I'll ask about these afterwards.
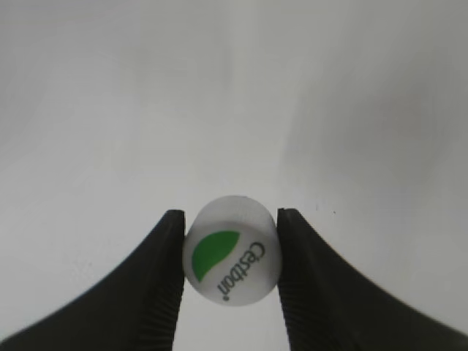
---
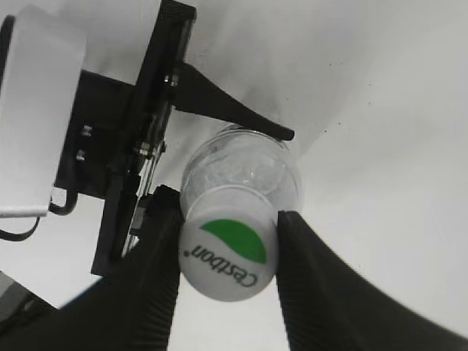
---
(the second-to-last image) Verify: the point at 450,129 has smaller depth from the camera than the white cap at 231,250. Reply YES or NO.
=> NO.
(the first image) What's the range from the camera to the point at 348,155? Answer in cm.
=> Estimated at 15.6 cm.
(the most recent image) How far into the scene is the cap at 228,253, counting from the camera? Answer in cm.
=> About 11.0 cm.
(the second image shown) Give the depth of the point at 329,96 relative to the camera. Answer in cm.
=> I'd say 26.7 cm.
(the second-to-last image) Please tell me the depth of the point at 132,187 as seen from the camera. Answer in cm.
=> Roughly 16.5 cm from the viewpoint.
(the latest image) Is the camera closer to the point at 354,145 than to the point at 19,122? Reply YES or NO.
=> NO.
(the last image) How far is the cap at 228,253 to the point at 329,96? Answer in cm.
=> My estimate is 19.0 cm.
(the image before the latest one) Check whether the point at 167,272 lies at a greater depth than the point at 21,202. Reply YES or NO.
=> NO.
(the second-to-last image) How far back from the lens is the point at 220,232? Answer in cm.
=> It's roughly 10.4 cm from the lens.
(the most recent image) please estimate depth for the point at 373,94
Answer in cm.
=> Looks like 26.3 cm.
